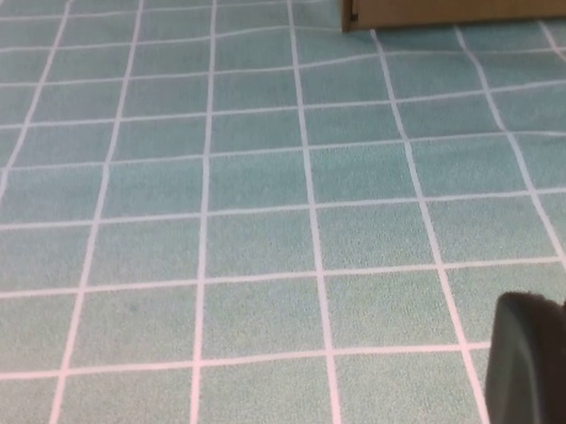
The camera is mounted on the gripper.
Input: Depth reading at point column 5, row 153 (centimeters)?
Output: 35.7
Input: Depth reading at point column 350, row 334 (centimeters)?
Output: 26.9
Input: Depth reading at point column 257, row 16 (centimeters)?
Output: 44.7
